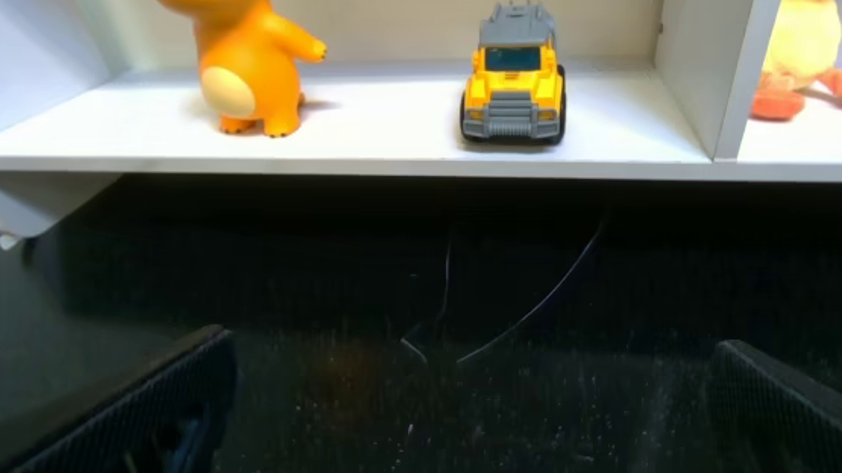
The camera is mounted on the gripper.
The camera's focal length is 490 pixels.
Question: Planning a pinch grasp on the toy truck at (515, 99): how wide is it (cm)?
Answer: 5.3

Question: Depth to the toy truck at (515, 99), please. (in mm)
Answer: 280

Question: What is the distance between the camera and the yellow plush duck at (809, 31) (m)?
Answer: 0.315

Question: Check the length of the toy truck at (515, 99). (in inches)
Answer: 3.3

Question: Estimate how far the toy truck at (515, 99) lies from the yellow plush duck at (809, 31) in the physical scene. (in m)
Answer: 0.206

